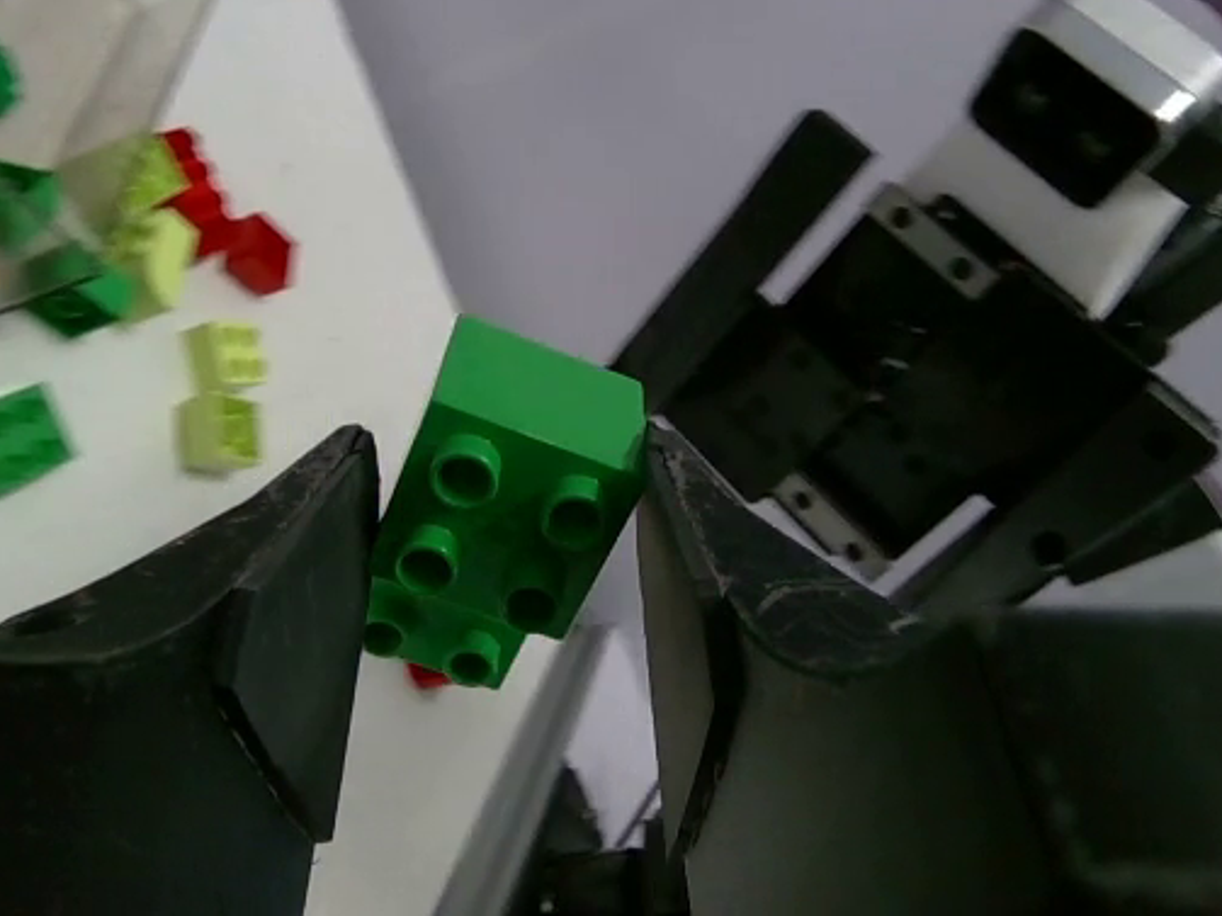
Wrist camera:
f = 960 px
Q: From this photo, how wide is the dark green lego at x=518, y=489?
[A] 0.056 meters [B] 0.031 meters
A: B
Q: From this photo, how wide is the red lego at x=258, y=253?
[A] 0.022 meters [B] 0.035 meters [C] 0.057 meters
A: B
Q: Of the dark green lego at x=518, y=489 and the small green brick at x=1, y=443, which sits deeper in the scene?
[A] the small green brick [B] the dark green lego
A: A
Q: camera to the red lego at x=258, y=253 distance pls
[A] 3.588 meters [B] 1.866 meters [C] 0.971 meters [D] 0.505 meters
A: D
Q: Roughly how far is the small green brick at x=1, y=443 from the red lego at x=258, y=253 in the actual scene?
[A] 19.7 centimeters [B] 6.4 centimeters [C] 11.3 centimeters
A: A
